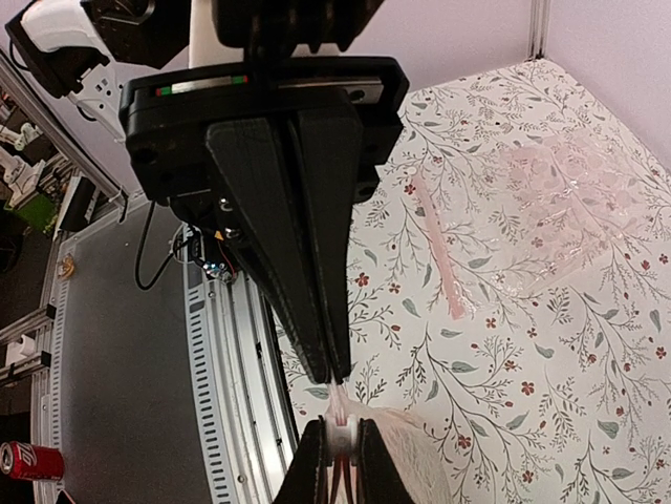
### What's the as-the-crow-flies distance from the point at x=63, y=134 to the point at x=323, y=226? Use centimeters.
71.4 centimeters

### how much further is the point at x=63, y=134 than the point at x=501, y=446 from the cam
Use centimeters.
20.0 centimeters

### Nearer to camera: the point at x=395, y=174, or the point at x=323, y=226?
the point at x=323, y=226

### is the point at x=327, y=361 further away than 7 centimeters from cam
Answer yes or no.
yes

### How far off is the point at x=246, y=174 from whoever took this picture? Use centimeters.
9.3 centimeters

